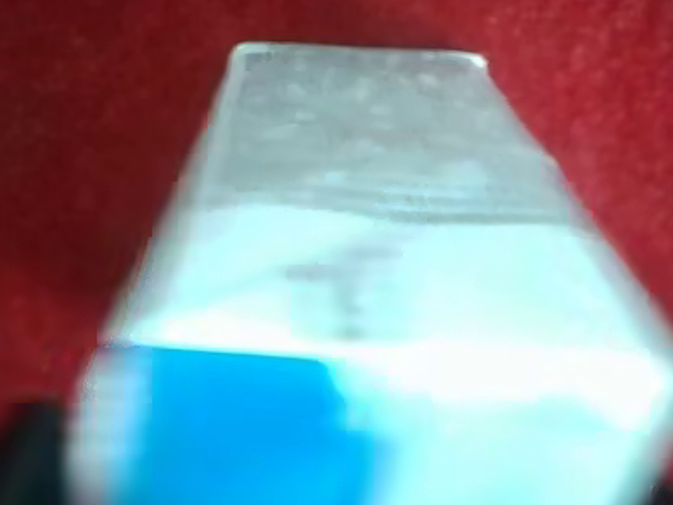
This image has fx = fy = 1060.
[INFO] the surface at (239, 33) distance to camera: 17.3 cm
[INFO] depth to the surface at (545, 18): 17.4 cm
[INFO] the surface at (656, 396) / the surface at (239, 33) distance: 10.2 cm
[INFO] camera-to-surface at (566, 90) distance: 17.9 cm
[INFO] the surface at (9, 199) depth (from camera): 18.2 cm
